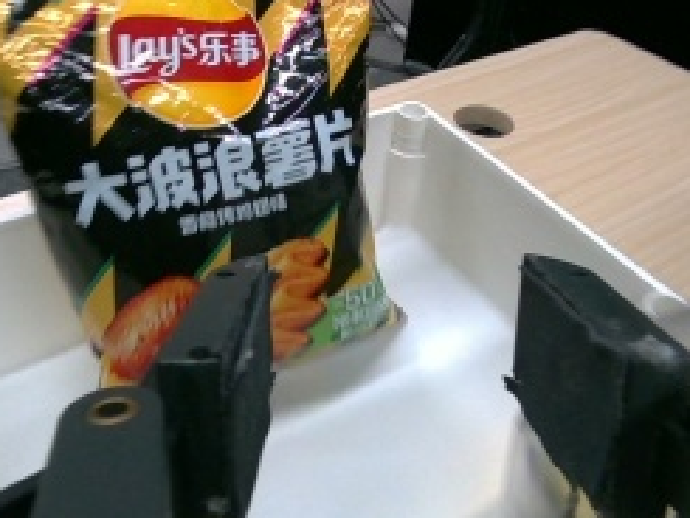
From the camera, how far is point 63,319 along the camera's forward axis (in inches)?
11.67

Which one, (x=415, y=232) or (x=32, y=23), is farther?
(x=415, y=232)

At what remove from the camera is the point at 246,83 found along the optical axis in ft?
0.731

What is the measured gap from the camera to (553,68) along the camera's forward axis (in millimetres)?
584

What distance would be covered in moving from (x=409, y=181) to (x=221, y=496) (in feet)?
1.004

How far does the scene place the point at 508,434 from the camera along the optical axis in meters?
0.289

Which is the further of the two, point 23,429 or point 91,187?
point 23,429

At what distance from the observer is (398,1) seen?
1663 millimetres

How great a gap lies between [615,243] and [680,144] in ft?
0.522

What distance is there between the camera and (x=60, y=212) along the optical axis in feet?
0.722

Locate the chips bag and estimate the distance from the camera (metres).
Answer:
(201,133), 0.216 metres

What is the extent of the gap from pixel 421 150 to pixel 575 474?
0.286m

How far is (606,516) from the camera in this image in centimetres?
7.7

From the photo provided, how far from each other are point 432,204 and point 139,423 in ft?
1.021

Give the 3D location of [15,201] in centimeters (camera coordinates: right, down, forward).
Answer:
(-21.0, -3.7, 38.9)

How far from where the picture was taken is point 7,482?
25.7cm

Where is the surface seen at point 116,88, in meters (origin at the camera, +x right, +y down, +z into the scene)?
(-0.077, -0.057, 0.206)

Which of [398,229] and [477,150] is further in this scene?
[398,229]
